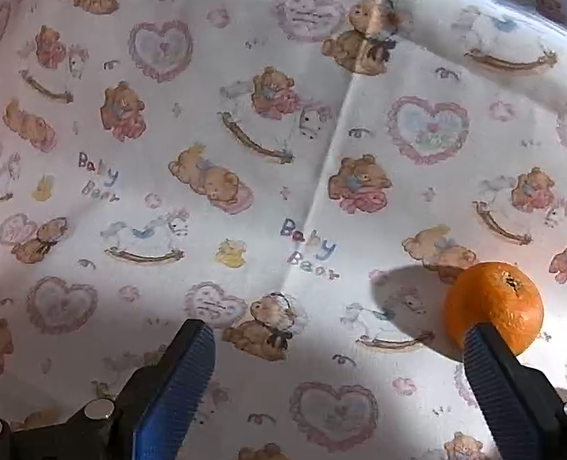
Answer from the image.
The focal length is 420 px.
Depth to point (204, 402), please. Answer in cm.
~15.4 cm
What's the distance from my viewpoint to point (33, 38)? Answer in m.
~0.189 m
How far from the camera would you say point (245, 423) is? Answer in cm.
~15.0 cm
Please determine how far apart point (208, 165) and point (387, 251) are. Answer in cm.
~10.5 cm
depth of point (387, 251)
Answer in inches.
~8.6 in
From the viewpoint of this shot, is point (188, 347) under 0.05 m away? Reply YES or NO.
NO
